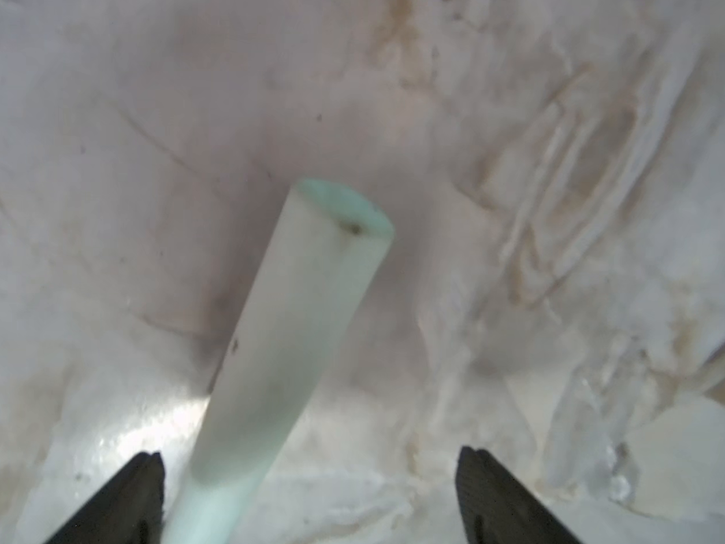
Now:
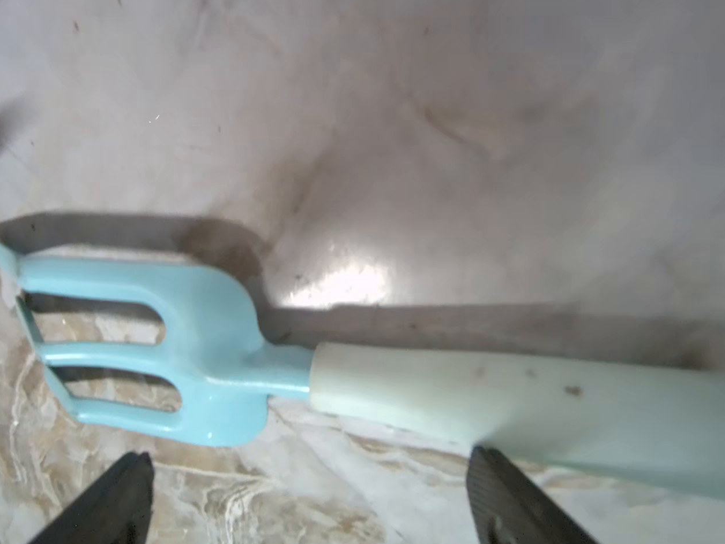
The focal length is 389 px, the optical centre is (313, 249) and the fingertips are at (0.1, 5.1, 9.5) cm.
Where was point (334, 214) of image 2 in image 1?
[93, 413]
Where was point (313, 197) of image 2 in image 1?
[70, 403]
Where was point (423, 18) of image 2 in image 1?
[117, 251]
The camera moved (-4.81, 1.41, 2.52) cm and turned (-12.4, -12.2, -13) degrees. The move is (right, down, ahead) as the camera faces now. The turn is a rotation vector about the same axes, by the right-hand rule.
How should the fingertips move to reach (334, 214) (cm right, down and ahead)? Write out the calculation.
Match in image 1: (93, 413)
Lens distortion: small
Corrected for the turn = (93, 413) rotated by (12.4, 12.2, 13) degrees = (182, 274)
Parallax in x = 182 - 334 = -152 px
Pixels from centre = 182 - 313 = -131 px
Depth = (focal length × move right - pixels from centre × move ahead) / parallax = (389 × (-4.81) - (-131) × 2.52) / (-152) = (-1871.09 - (-330.12)) / (-152) = -1540.97 / (-152) = 10.1 cm
Right of the camera = (x - centre x) × depth / focal length = (334 - 313) × 10.1 / 389 = 0.5 cm
Down from the camera = (y - centre y) × depth / focal length = (214 - 249) × 10.1 / 389 = -0.9 cm
Offset = (right, down, depth) - fingertips = (0.5, -0.9, 10.1) - (0.1, 5.1, 9.5) = (0.4, -6.0, 0.6) cm
Between the fingers? no
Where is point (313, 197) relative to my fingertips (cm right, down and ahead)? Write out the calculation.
Match in image 1: (70, 403)
Lens distortion: small
Corrected for the turn = (70, 403) rotated by (12.4, 12.2, 13) degrees = (165, 261)
Parallax in x = 165 - 313 = -148 px
Pixels from centre = 165 - 313 = -148 px
Depth = (focal length × move right - pixels from centre × move ahead) / parallax = (389 × (-4.81) - (-148) × 2.52) / (-148) = (-1871.09 - (-372.96)) / (-148) = -1498.13 / (-148) = 10.1 cm
Right of the camera = (x - centre x) × depth / focal length = (313 - 313) × 10.1 / 389 = 0.0 cm
Down from the camera = (y - centre y) × depth / focal length = (197 - 249) × 10.1 / 389 = -1.4 cm
Offset = (right, down, depth) - fingertips = (0.0, -1.4, 10.1) - (0.1, 5.1, 9.5) = (-0.1, -6.5, 0.6) cm
Between the fingers? no
